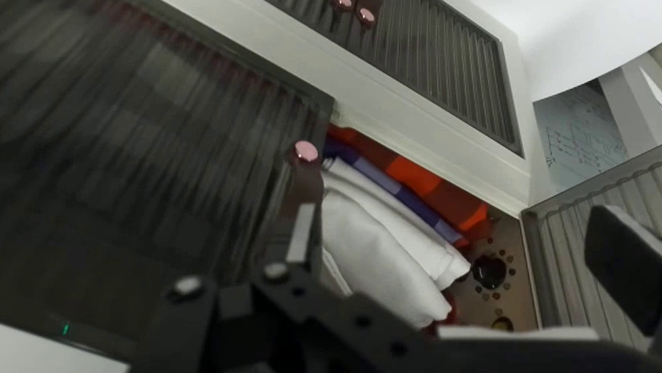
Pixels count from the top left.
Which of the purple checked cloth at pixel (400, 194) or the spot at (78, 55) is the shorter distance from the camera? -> The spot at (78, 55)
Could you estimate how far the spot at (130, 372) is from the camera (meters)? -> 0.089 m
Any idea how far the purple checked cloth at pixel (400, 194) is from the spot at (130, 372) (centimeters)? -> 32.5 cm
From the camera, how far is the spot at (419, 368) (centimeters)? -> 8.0 cm
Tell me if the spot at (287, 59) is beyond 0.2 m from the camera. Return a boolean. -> True
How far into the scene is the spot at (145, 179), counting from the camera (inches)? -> 9.4 in
